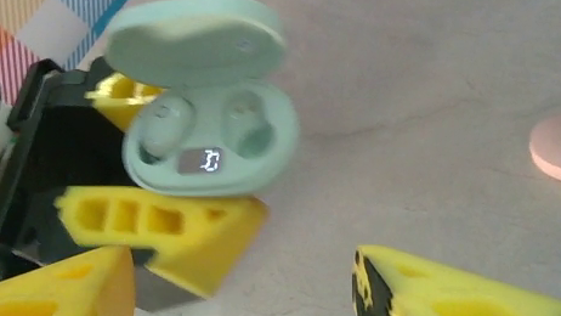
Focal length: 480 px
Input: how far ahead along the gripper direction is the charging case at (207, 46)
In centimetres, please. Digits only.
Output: 6.9
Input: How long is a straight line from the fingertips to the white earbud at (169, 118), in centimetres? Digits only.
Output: 7.3
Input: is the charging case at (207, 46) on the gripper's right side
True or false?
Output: false
